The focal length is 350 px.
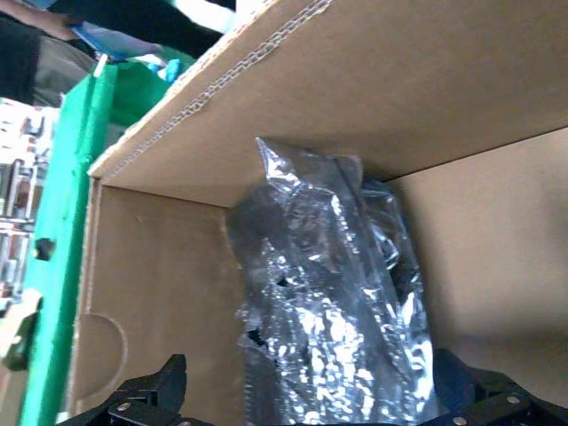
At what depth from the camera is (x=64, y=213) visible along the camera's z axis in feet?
3.28

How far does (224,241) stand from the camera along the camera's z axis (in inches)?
11.59

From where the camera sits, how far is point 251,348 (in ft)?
0.77

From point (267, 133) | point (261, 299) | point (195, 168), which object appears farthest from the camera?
point (261, 299)

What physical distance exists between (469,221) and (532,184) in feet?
0.12

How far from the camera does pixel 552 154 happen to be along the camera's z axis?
0.17 metres

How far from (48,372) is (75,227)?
38.9 centimetres

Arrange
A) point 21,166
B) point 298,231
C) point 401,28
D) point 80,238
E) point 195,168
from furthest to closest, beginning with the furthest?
1. point 21,166
2. point 80,238
3. point 195,168
4. point 298,231
5. point 401,28

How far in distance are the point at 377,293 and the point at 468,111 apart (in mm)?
94

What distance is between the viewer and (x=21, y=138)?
437.5 cm

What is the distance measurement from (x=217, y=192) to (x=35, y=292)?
46.71 inches

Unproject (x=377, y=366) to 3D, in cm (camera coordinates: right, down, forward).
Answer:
(4.8, 7.9, 17.5)

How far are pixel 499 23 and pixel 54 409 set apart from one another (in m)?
1.22

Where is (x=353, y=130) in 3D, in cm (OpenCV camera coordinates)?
(3.5, -3.9, 16.9)

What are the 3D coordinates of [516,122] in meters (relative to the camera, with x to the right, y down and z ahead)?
(0.111, -0.042, 0.164)

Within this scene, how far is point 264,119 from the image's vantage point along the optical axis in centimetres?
15.8

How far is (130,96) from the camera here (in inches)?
40.17

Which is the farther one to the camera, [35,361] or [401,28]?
[35,361]

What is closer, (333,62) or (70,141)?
(333,62)

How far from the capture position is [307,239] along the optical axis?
0.19 m

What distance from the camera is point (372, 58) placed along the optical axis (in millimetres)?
119

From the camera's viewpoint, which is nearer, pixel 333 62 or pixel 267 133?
pixel 333 62

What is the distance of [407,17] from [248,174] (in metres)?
0.14
